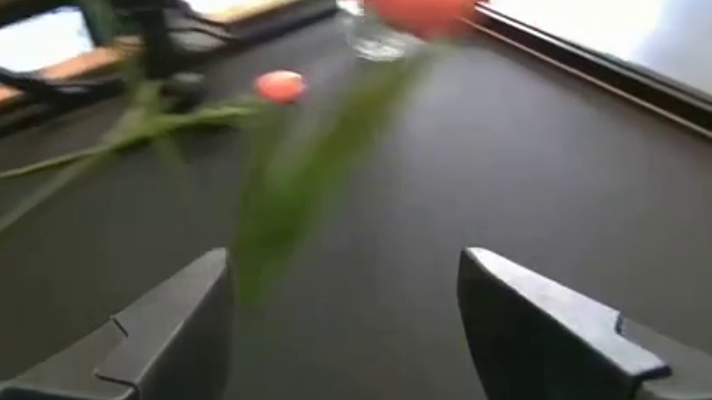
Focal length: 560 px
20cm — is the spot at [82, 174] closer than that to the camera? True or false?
False.
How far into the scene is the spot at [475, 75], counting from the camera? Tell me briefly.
Approximately 64.2cm.
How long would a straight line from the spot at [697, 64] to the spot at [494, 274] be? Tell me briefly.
roughly 259.0cm
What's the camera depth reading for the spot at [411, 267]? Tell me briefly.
Close to 43.5cm.
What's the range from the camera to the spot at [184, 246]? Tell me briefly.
About 47.4cm from the camera.
